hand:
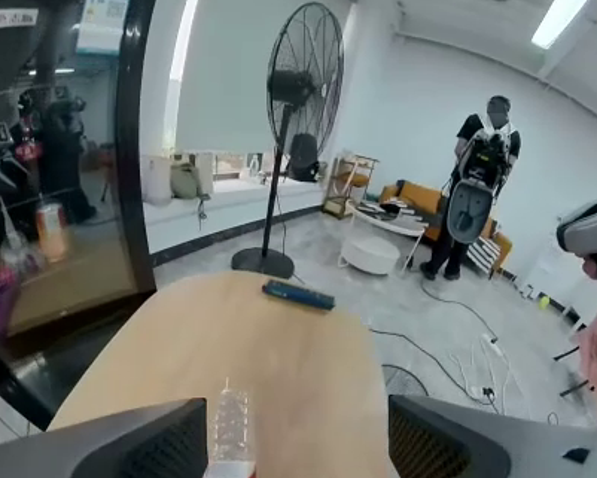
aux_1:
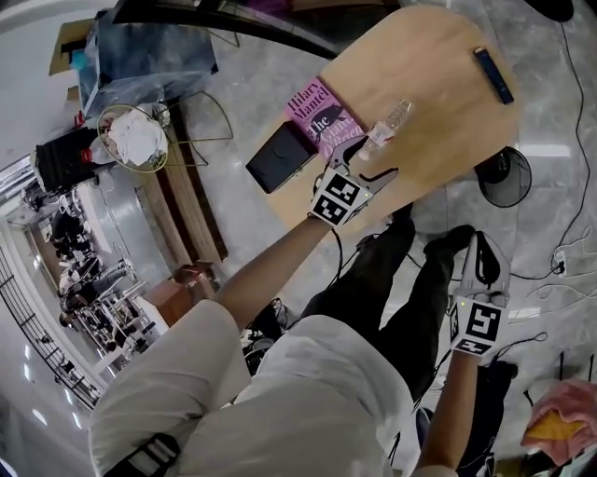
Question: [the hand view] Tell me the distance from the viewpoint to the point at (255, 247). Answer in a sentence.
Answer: I'd say 1.6 meters.

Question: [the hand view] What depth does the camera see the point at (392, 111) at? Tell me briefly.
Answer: Approximately 2.9 meters.

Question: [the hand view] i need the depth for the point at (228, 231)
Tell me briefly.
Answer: Looks like 1.7 meters.

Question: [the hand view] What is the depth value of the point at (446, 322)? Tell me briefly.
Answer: 1.3 meters from the camera.

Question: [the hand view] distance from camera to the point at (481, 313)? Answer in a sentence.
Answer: It's about 1.5 meters away.

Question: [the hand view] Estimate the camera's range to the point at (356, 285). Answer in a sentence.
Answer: The depth is 1.5 meters.

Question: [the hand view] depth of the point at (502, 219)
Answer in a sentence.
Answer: It's 2.6 meters away.

